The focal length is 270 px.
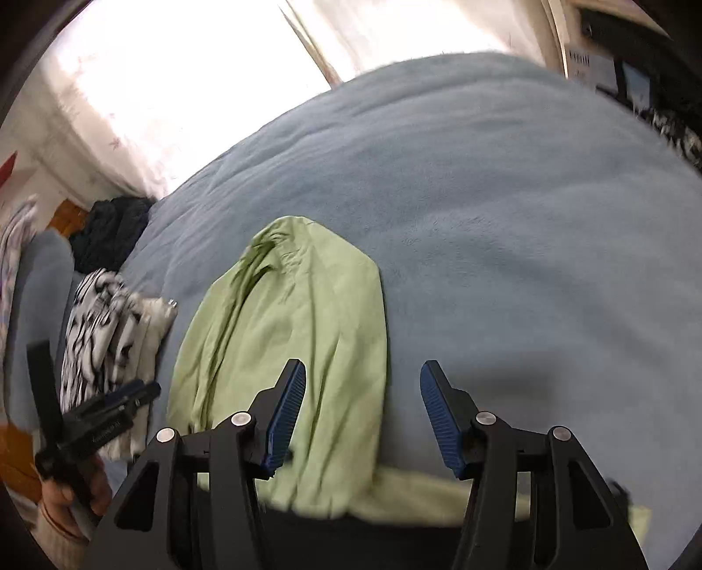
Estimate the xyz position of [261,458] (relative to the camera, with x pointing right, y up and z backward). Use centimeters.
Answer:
(-2.6, -4.4, -6.1)

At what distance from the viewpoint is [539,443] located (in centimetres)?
6.1

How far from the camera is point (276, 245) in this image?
341 mm

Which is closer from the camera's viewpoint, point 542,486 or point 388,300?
point 542,486

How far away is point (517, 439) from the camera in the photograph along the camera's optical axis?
0.064 metres

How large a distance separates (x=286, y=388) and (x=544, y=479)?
3.66 inches

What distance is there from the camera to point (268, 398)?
0.086m

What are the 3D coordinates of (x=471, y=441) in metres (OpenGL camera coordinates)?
(0.035, -0.043, -0.068)

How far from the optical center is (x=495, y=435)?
65mm

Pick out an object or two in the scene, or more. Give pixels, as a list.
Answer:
- dark garment [110,227]

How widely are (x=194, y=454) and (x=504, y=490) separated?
8.4cm

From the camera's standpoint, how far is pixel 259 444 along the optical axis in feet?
0.217

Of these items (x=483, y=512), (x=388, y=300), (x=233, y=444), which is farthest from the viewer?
(x=388, y=300)

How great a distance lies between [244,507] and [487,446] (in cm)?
6.5

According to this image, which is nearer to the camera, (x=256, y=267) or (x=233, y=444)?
(x=233, y=444)

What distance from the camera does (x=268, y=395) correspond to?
0.289ft

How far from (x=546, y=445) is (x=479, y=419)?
2.5cm

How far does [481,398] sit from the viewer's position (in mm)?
175
